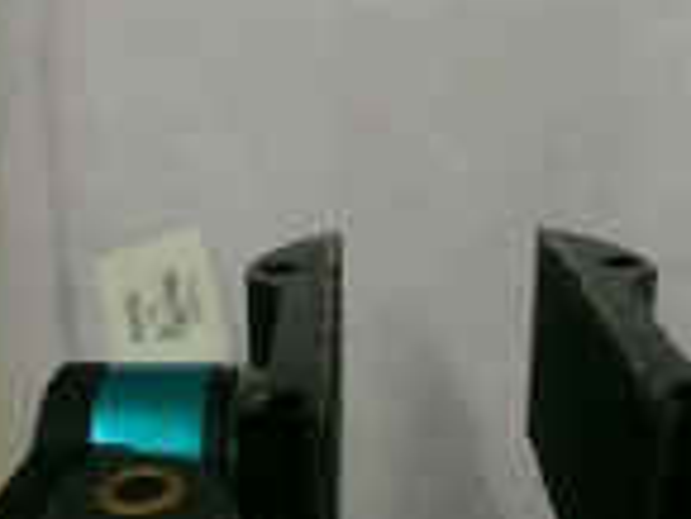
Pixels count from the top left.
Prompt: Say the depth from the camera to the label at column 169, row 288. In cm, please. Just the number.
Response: 18.1

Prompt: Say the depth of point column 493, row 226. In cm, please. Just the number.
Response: 17.9

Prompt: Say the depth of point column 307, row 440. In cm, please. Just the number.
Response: 7.5

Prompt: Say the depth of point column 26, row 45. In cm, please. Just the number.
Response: 21.9

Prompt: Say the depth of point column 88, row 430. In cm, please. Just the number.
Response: 8.1

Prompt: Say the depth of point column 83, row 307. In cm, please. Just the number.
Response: 18.0

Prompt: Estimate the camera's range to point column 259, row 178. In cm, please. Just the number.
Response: 19.1

